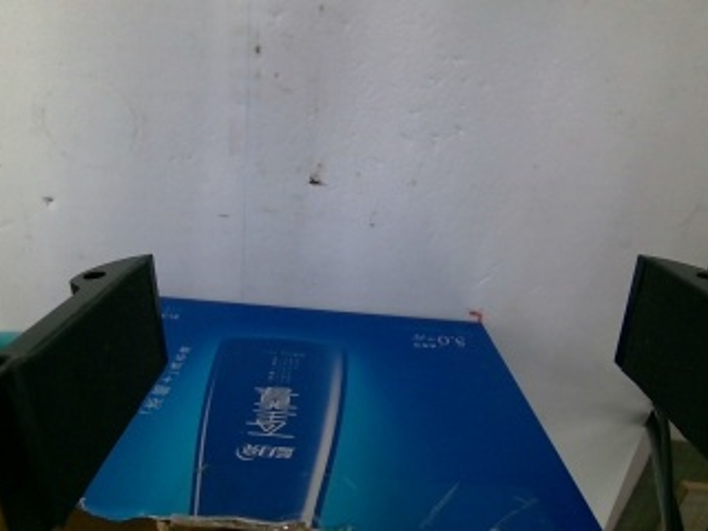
Work out how far point (527, 379) is from the camera's viewpoint. Round it.
Answer: 0.33 m.
Please determine how far apart point (620, 375) and point (461, 186) are. Round it.
Answer: I get 0.18 m.
Judging by depth only, is point (479, 36) nearer to the viewer than point (366, 324)? (yes/no)
Answer: Yes.
Of point (222, 91) and point (620, 375), which sits deeper in the scene?
Answer: Point (620, 375) is deeper.
